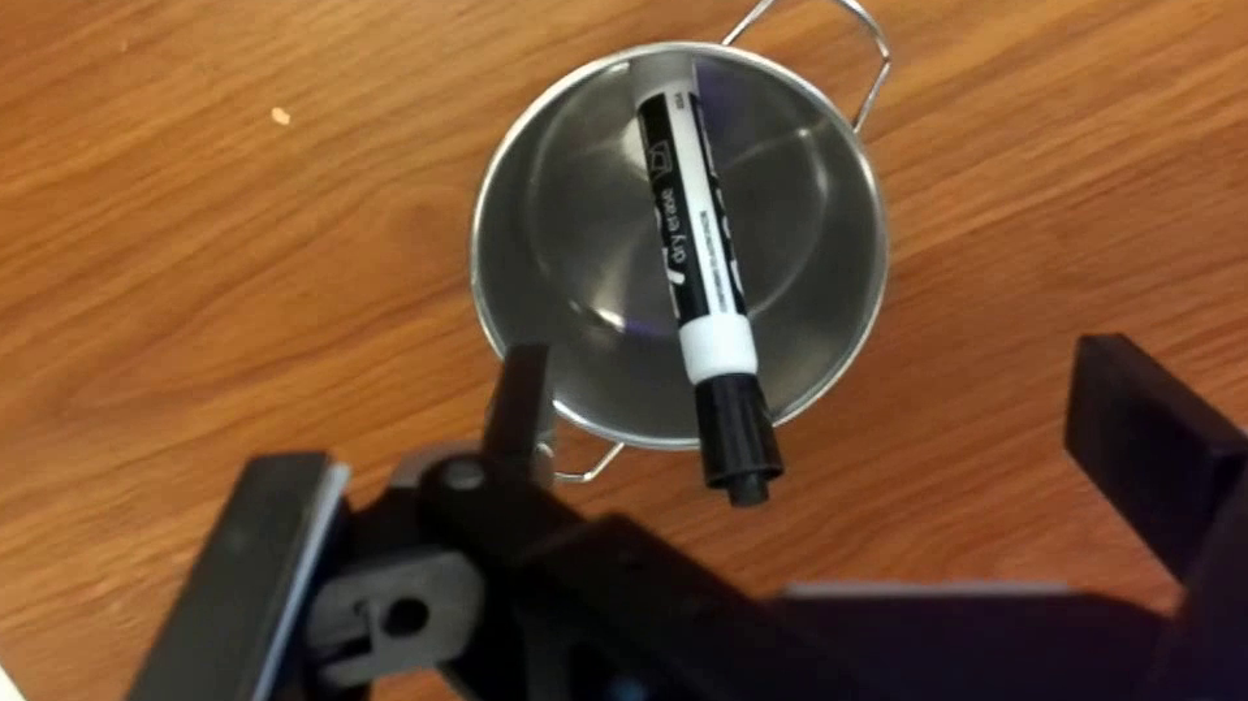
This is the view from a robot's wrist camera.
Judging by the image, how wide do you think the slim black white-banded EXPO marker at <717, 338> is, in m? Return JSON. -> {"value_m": 0.017}
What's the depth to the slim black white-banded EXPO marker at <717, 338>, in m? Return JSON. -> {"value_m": 0.233}
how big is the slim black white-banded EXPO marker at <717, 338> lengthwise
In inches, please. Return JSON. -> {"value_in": 4.5}
